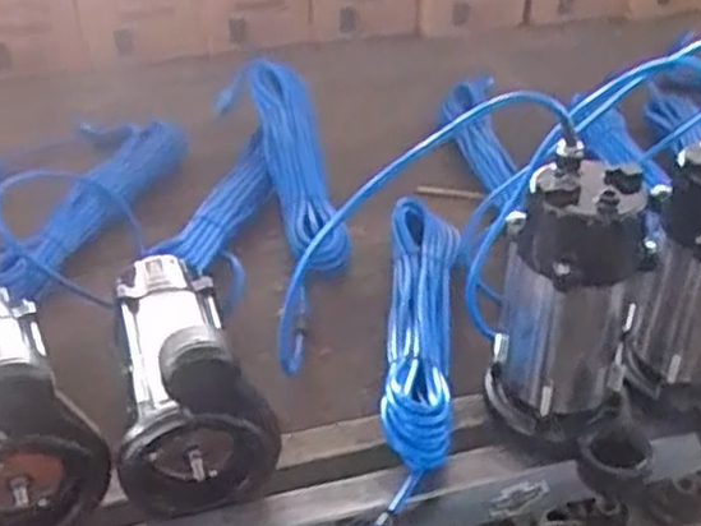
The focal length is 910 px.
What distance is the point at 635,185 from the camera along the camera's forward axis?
68.0 centimetres

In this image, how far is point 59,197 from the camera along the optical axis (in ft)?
3.249

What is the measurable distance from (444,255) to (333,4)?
2.062ft

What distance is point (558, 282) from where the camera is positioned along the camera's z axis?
661 millimetres

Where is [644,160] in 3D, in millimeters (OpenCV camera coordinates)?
(334, -117, 1040)

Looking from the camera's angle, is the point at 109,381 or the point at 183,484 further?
the point at 109,381

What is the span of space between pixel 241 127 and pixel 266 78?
0.074 meters

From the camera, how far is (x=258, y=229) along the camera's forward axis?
1174mm

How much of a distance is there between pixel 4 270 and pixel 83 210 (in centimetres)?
15.8

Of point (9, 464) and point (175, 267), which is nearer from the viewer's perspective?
point (9, 464)

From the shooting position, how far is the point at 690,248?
71.3 cm

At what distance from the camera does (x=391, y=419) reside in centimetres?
73.8

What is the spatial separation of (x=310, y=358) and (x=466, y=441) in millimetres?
234

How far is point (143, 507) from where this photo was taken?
2.364 ft

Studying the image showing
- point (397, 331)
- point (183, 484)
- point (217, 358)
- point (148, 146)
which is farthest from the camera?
point (148, 146)

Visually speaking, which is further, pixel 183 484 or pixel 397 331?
pixel 397 331

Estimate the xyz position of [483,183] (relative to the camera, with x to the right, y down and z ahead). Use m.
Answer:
(0.157, -0.094, 1.077)

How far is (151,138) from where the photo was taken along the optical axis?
110.4 cm

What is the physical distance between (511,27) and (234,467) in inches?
39.53

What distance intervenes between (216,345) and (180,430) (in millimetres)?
77

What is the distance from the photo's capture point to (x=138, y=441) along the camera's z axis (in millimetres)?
673

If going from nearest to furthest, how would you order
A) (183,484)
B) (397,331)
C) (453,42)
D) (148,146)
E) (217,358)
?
1. (217,358)
2. (183,484)
3. (397,331)
4. (148,146)
5. (453,42)

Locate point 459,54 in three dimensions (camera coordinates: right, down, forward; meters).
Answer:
(0.177, -0.341, 1.493)
